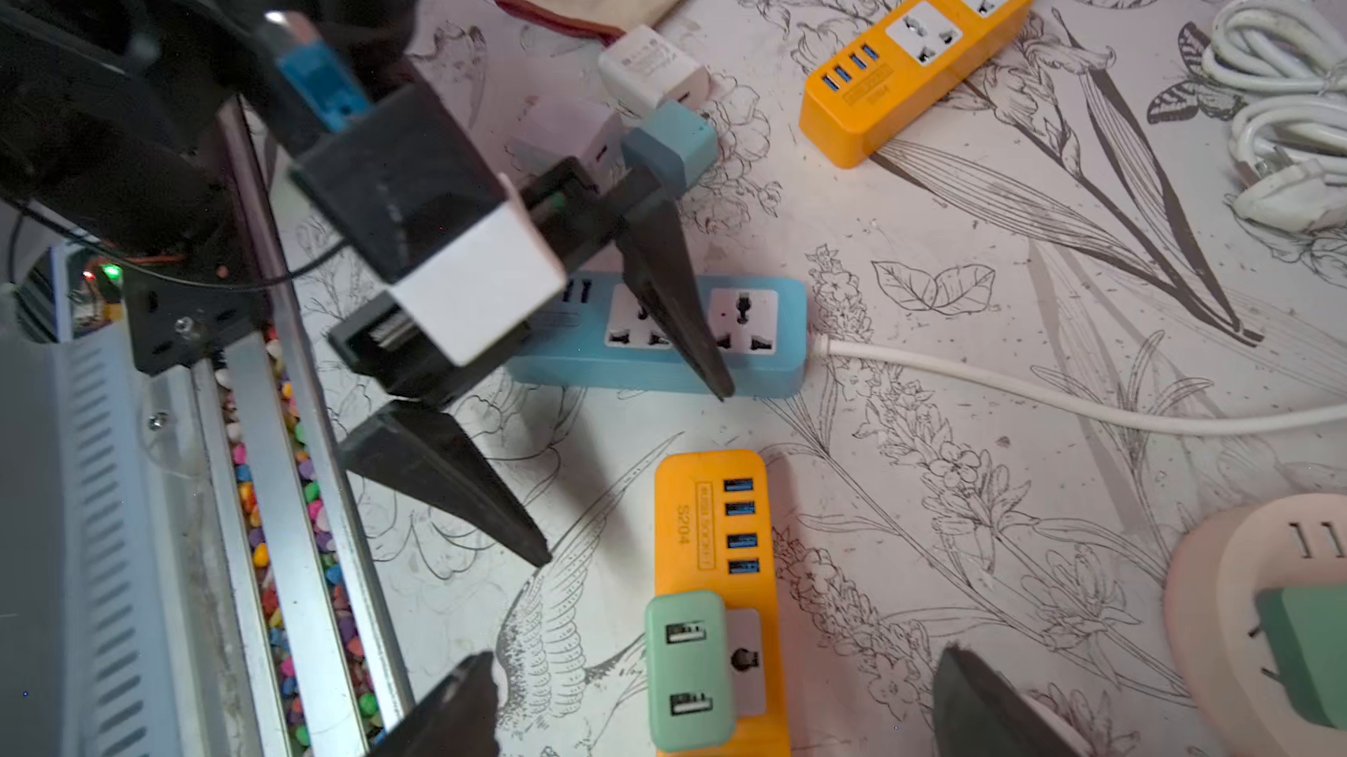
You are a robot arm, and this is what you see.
the mint-green USB plug seen at (690,685) range from camera = 16 cm
the orange socket strip seen at (958,22) observed depth = 32 cm
